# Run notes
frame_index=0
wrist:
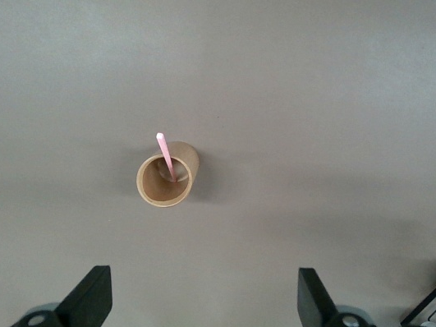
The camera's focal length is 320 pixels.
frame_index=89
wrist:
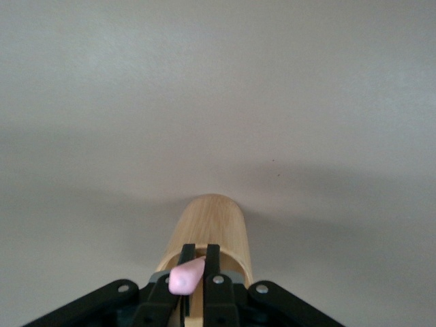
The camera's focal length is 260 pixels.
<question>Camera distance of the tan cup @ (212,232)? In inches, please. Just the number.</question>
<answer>8.5</answer>
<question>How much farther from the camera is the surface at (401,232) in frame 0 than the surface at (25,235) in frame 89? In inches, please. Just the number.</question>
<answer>10.3</answer>
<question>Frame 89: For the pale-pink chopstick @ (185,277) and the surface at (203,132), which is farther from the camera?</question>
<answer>surface at (203,132)</answer>
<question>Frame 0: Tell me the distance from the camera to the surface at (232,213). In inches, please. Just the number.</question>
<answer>23.9</answer>
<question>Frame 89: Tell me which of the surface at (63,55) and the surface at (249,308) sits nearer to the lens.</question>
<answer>surface at (249,308)</answer>
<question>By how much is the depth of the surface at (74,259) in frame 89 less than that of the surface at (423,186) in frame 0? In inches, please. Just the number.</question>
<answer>9.3</answer>
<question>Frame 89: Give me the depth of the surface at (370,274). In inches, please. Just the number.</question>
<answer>13.3</answer>
